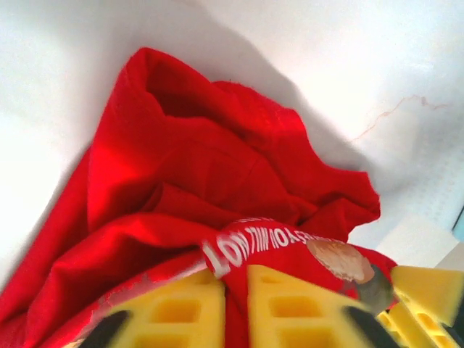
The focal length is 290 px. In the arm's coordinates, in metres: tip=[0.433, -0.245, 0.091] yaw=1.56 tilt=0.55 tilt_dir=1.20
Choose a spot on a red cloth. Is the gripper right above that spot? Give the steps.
Red cloth: pixel (191, 155)
Going straight down, the gripper lands at: (191, 210)
Error right in the picture ≈ 0.006 m
Error up in the picture ≈ 0.020 m
Picture right, in the arm's axes = (cos(yaw), sin(yaw)) = (cos(1.56), sin(1.56)) = (0.011, 1.000)
Picture up, in the arm's axes = (-sin(yaw), cos(yaw)) = (-1.000, 0.011)
Move = error right × picture right + error up × picture up = 0.006 × (0.011, 1.000) + 0.020 × (-1.000, 0.011) = (-0.020, 0.006) m
New position = tip + move = (0.433, -0.245) + (-0.020, 0.006) = (0.413, -0.239) m
Distance to move = √((-0.020)² + 0.006²) = 0.021 m
Lined up (within 0.02 m)? 0.021 ≥ 0.02, so no
